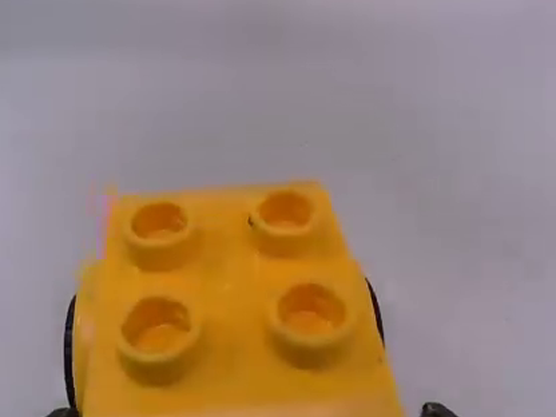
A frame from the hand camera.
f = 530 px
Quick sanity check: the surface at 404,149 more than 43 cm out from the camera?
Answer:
No
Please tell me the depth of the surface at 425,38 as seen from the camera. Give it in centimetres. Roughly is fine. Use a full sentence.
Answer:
The estimated depth of the surface at 425,38 from the camera is 27 cm.
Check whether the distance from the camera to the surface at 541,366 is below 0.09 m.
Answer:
No
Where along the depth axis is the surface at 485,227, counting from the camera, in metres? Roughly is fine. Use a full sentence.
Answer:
From the viewpoint of this photo, the surface at 485,227 is 0.16 m away.
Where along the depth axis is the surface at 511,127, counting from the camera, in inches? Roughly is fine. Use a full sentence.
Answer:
The surface at 511,127 lies at roughly 8 in from the camera.
